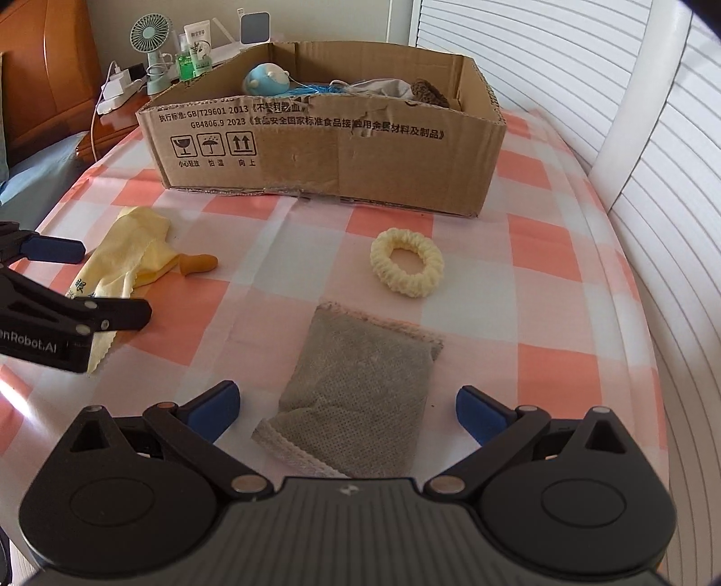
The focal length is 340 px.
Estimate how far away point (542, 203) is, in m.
0.244
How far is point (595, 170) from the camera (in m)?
0.290
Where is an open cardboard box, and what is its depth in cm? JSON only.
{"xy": [323, 157], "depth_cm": 20.0}
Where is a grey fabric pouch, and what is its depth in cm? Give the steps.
Location: (360, 397)
Edges: (289, 380), (422, 419)
Apparent size = sqrt((422 - 289)^2 + (419 - 380)^2) = 139 px
Real size ≈ 6.2 cm
Distance = focal length * real size / apparent size = 340 * 6.2 / 139 = 15.2 cm
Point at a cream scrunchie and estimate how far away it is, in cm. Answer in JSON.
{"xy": [408, 267], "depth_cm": 19.5}
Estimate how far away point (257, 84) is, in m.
0.268
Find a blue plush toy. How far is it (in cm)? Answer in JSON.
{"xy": [265, 79], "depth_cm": 26.6}
